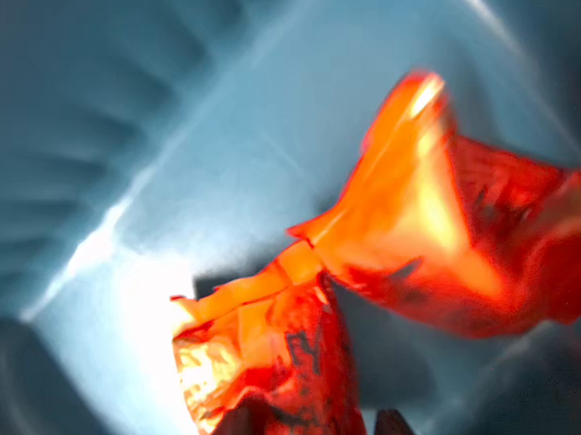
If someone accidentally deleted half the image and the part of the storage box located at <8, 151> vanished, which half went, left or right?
left

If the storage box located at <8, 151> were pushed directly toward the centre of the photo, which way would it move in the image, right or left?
right

